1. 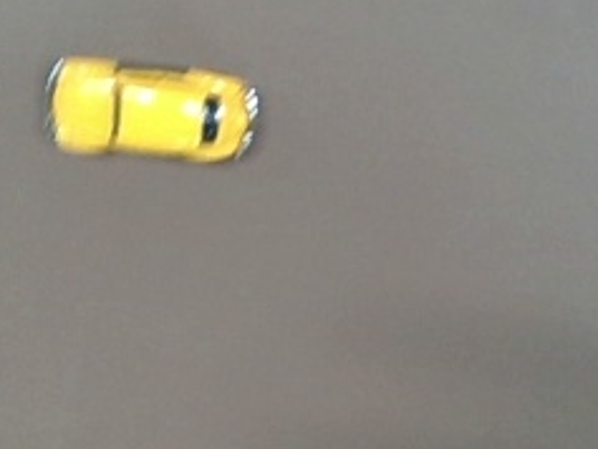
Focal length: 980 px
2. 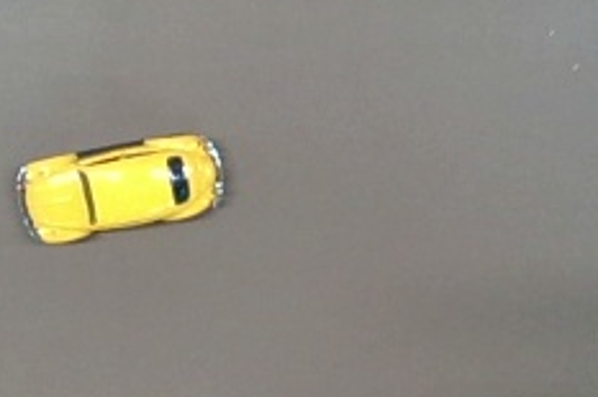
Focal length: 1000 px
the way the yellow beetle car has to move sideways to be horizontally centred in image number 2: right.
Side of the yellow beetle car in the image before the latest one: left.
